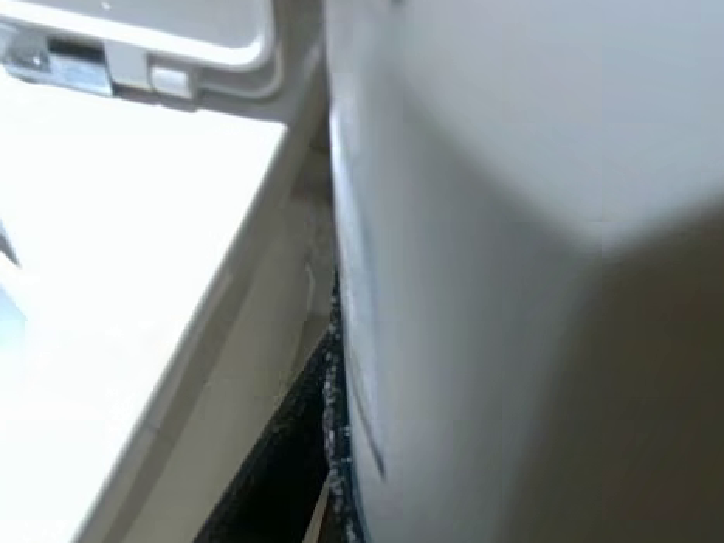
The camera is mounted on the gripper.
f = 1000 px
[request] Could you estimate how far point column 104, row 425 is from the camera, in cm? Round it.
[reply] 45 centimeters.
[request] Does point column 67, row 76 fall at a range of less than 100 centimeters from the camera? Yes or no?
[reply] Yes.
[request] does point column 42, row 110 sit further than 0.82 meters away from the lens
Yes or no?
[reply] No.
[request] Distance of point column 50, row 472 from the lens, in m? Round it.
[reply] 0.43 meters.
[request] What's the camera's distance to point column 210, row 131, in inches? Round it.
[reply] 21 inches.
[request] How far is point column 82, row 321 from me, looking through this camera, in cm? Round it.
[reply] 47 centimeters.
